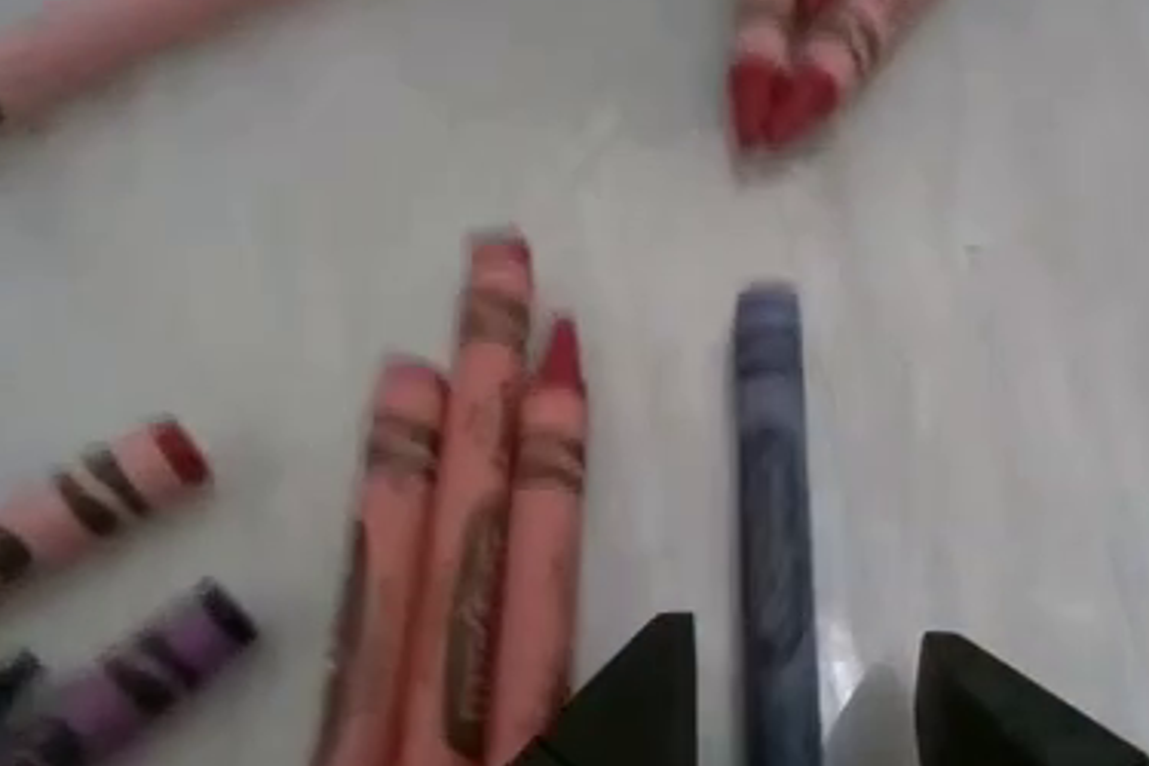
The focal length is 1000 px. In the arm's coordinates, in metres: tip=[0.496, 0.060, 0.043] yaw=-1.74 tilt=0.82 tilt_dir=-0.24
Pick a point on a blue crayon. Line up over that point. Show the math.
Blue crayon: pixel (770, 626)
Going straight down, the gripper lands at: (803, 690)
Error right in the image ≈ -0.004 m
Error up in the image ≈ 0.007 m
Image right, in the arm's axes = (cos(yaw), sin(yaw)) = (cos(-1.74), sin(-1.74)) = (-0.168, -0.986)
Image up, in the arm's axes = (-sin(yaw), cos(yaw)) = (0.986, -0.168)
Move = error right × image right + error up × image up = -0.004 × (-0.168, -0.986) + 0.007 × (0.986, -0.168) = (0.008, 0.003) m
Target = tip + move = (0.496, 0.060) + (0.008, 0.003) = (0.504, 0.063) m
Distance to move = √(0.008² + 0.003²) = 0.009 m
Lined up before moving (within 0.02 m)? 0.009 < 0.02, so yes
